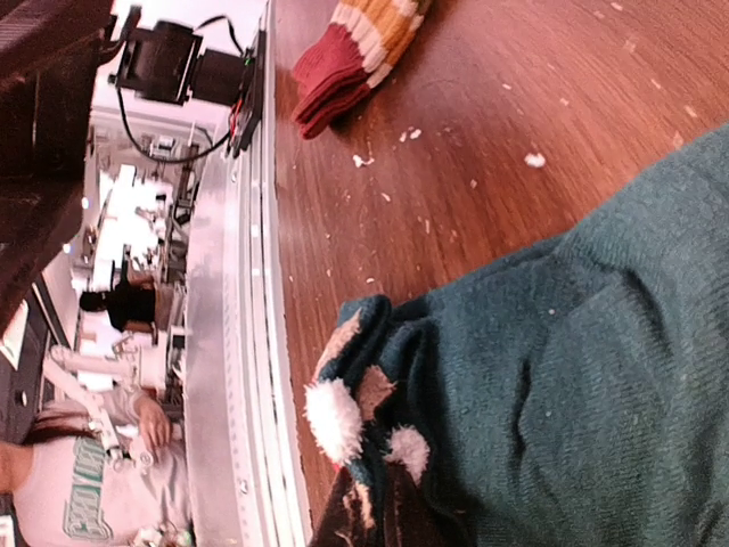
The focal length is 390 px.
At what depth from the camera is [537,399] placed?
0.07 metres

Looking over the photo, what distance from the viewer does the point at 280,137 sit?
262 millimetres

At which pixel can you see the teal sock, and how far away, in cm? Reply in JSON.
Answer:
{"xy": [568, 386], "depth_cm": 6.0}

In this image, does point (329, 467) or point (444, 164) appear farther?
point (329, 467)

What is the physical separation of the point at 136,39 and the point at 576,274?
407mm

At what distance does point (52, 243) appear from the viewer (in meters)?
0.08

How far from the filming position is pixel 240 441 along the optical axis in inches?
9.62

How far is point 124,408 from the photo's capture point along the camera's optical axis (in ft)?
2.60

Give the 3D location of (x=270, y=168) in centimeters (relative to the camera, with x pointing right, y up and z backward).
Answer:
(-7.3, 7.6, -27.4)

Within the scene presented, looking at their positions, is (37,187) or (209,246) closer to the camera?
(37,187)

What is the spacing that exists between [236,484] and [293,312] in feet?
0.55

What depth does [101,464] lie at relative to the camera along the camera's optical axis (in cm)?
76.0

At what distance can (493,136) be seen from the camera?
0.297ft

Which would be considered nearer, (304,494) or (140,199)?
(304,494)

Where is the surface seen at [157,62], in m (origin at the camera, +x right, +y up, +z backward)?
(-0.207, 0.204, -0.302)

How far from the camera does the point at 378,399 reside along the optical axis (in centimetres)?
8.6

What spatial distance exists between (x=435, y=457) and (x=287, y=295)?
0.14 metres

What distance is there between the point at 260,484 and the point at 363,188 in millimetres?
192
